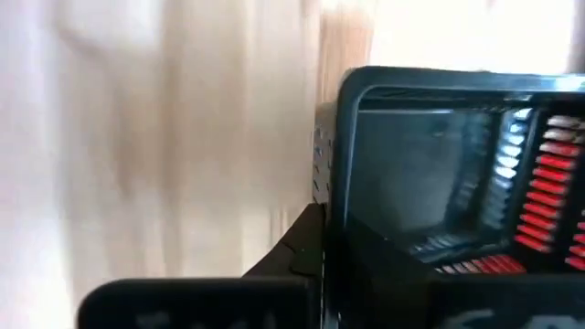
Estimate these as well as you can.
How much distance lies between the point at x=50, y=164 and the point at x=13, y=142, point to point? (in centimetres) 1.6 cm
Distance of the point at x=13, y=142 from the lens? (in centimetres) 13.1 cm
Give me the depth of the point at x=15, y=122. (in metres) 0.130 m
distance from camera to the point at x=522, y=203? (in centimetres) 17.2 cm
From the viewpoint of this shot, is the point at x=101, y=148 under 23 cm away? Yes
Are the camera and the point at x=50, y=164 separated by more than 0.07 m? Yes
